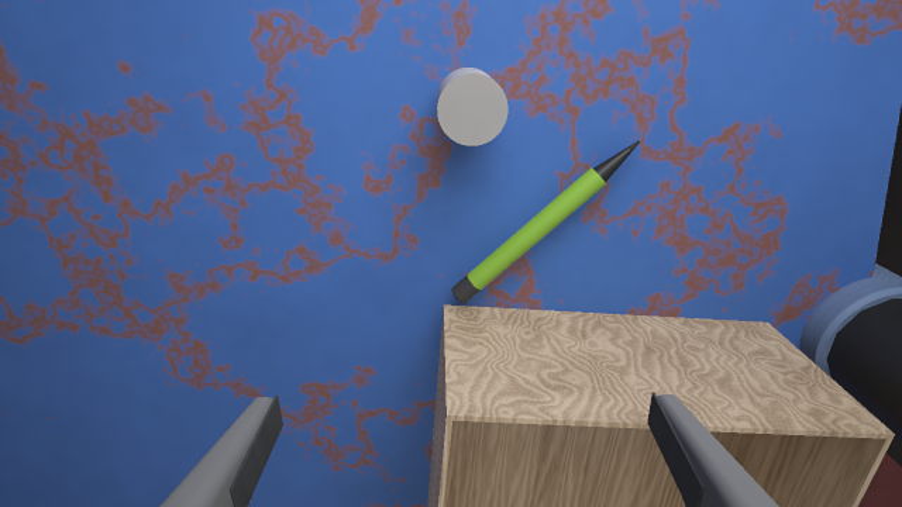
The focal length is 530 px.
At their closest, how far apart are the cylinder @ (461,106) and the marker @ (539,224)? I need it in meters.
0.06 meters

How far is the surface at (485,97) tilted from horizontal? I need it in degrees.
0 deg

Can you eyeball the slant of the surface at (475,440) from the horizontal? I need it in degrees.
0 deg

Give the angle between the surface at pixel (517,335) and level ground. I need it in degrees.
90 deg

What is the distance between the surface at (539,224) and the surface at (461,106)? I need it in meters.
0.09 meters

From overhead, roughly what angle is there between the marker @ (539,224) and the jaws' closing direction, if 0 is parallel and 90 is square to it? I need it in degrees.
42 deg

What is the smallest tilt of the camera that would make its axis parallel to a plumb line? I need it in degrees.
23 deg

